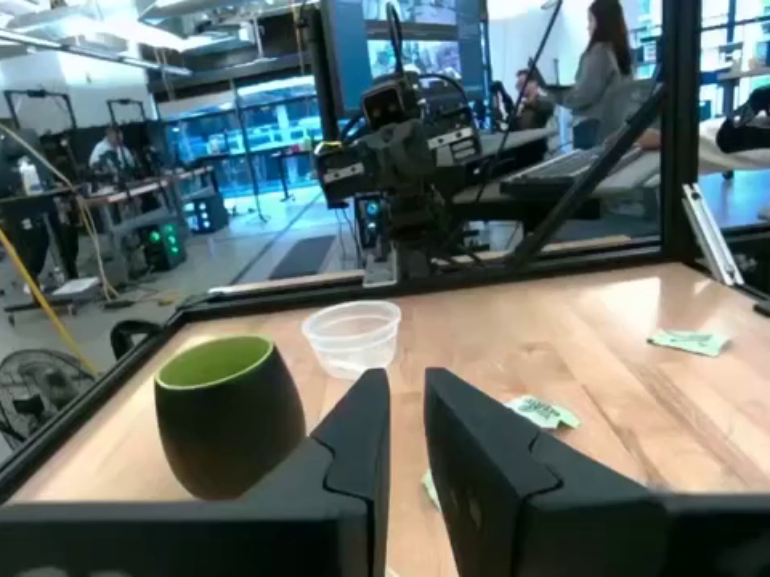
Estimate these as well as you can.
If the gripper pulled the green mug at column 228, row 403 sideways toward itself, which way would the green mug at column 228, row 403 slide, right or left, from the camera's view?
right

Someone facing the camera is told to glance toward the green mug at column 228, row 403. With 12 o'clock straight ahead, should they glance nearer 3 o'clock or 9 o'clock?
3 o'clock

